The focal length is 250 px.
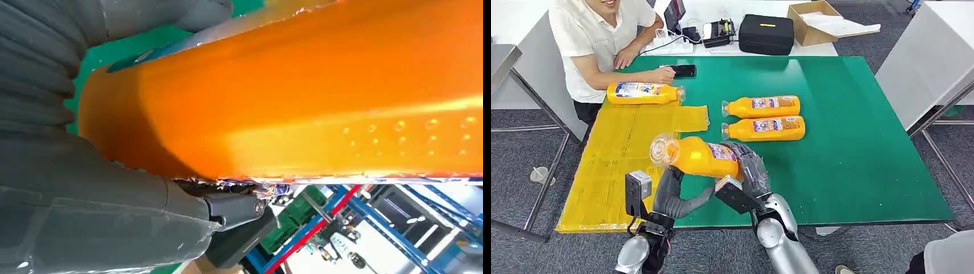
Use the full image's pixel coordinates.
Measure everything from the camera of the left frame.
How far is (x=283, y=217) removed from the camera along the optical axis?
2430mm

